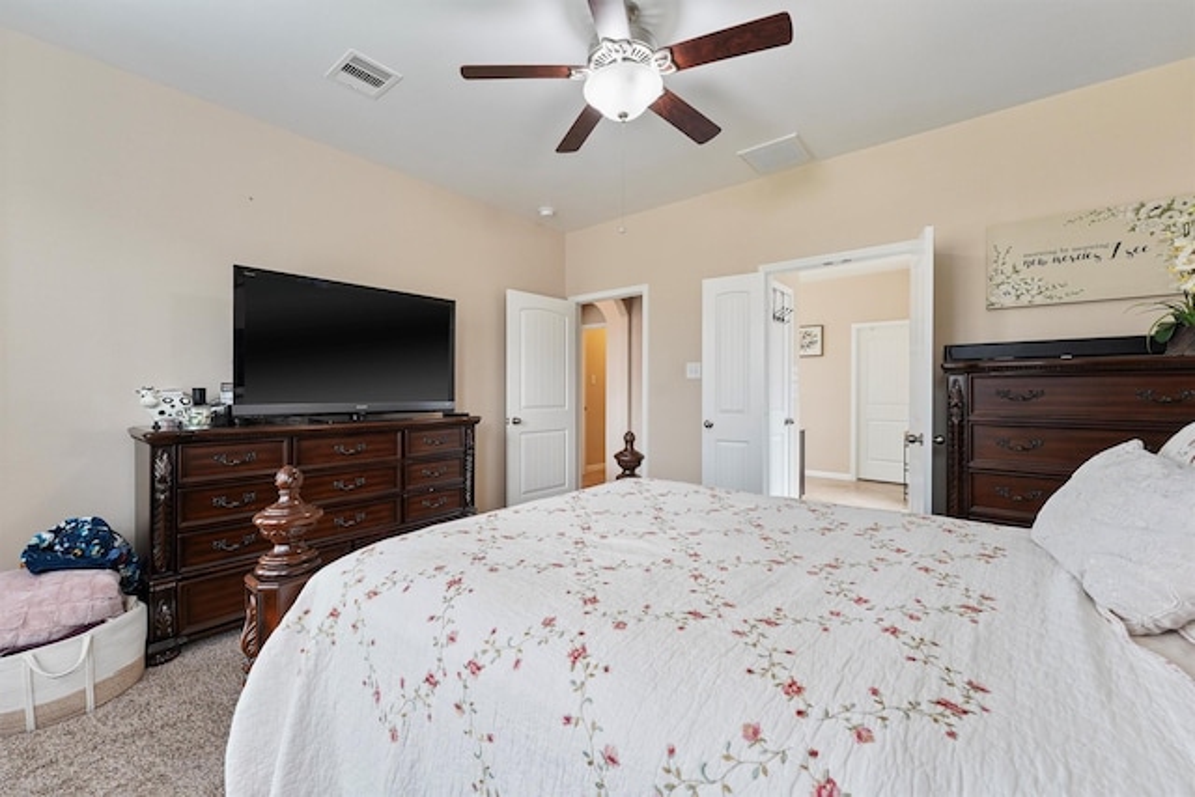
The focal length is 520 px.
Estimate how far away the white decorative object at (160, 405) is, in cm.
236.7
